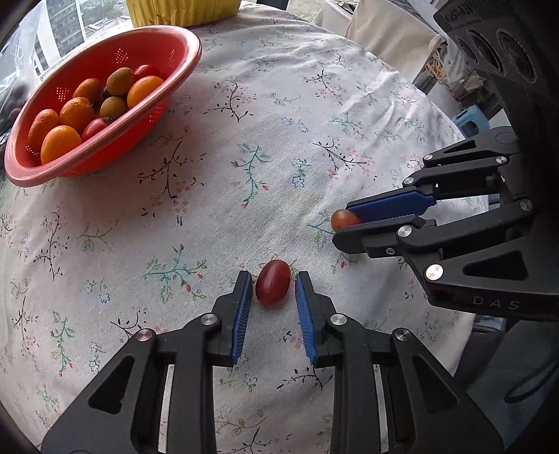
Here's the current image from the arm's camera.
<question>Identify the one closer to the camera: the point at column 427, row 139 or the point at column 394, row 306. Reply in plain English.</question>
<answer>Comparing the point at column 427, row 139 with the point at column 394, row 306, the nearer to the camera is the point at column 394, row 306.</answer>
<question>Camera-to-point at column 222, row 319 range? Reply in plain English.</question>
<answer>The point at column 222, row 319 sits 8.1 cm from the camera.</answer>
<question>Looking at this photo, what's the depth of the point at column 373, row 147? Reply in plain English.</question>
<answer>The depth of the point at column 373, row 147 is 18.6 cm.</answer>
